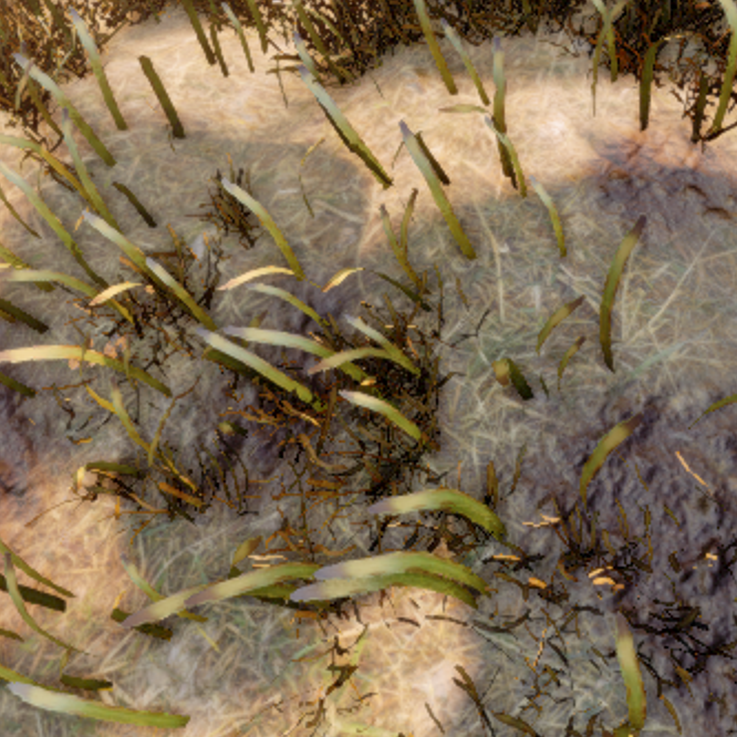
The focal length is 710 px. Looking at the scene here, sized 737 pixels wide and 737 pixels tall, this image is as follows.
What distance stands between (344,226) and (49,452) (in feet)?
7.32

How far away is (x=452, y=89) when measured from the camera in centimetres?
490

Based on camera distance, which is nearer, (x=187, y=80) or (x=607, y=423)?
(x=607, y=423)

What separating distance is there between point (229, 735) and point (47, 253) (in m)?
3.49

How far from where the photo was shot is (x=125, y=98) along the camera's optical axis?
5.99 metres

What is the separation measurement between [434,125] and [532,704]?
3672 millimetres

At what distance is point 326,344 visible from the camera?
3909 millimetres

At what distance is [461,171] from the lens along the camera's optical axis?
179 inches

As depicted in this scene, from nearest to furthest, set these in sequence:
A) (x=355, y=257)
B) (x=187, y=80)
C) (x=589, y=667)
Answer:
(x=589, y=667), (x=355, y=257), (x=187, y=80)

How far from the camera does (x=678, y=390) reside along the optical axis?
136 inches

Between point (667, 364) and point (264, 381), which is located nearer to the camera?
point (667, 364)

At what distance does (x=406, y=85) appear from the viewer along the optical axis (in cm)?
522

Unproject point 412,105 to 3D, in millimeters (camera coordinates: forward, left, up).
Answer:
(5102, -339, 1983)

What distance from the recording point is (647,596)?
3012 millimetres

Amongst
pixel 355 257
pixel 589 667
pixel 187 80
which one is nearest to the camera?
pixel 589 667

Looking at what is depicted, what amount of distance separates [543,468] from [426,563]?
960 millimetres

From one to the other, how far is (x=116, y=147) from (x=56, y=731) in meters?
3.91

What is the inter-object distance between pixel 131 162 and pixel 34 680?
137 inches

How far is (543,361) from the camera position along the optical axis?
146 inches

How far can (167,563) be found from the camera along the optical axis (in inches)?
165

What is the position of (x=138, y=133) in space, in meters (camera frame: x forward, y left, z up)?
(5.78, 1.77, 1.89)

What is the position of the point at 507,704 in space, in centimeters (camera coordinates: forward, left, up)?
(316, -62, -140)

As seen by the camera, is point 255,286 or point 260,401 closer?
point 255,286
